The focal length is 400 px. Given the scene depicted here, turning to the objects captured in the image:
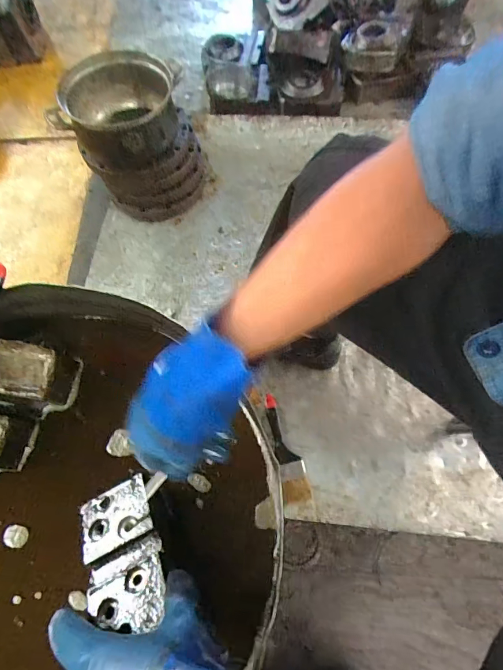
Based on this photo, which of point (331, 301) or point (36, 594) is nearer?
point (331, 301)

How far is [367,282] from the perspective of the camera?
1.011ft

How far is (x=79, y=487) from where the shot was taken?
0.552 meters

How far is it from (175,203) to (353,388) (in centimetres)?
67.1

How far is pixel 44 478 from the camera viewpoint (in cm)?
53.4

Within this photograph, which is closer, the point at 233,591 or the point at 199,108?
the point at 233,591

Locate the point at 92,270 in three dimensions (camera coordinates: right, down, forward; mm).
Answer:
(-404, -165, 1007)

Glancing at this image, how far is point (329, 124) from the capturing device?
3.911 ft

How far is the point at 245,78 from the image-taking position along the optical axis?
131.5 centimetres

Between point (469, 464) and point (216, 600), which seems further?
point (469, 464)

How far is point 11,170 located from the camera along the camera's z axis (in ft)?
4.046

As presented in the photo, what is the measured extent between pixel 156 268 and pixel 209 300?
0.180 metres

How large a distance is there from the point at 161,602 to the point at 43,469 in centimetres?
28.9

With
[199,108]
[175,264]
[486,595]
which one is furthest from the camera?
[199,108]

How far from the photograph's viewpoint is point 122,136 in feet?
2.724

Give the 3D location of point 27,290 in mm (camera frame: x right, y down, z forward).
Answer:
(-301, -60, 532)

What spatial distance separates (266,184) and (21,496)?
100.2 cm

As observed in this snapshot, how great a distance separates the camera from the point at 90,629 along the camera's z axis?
1.038 feet

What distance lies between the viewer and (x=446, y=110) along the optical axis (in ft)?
0.799

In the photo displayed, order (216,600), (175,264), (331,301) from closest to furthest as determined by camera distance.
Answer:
(331,301)
(216,600)
(175,264)

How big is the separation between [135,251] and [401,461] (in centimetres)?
80.5

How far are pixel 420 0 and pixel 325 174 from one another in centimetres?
137.0

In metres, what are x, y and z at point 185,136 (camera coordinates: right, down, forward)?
(-0.175, -0.528, 1.052)
